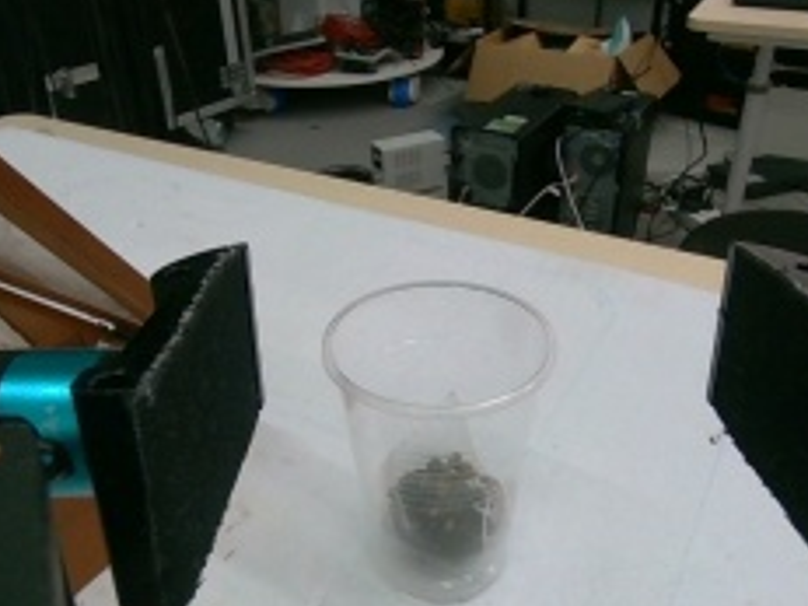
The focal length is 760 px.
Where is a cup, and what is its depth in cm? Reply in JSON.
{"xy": [438, 348], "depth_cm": 26.0}
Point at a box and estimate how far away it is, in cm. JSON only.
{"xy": [522, 54], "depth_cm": 254.9}
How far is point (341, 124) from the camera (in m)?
2.754
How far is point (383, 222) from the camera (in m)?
0.514
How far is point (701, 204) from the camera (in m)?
2.153
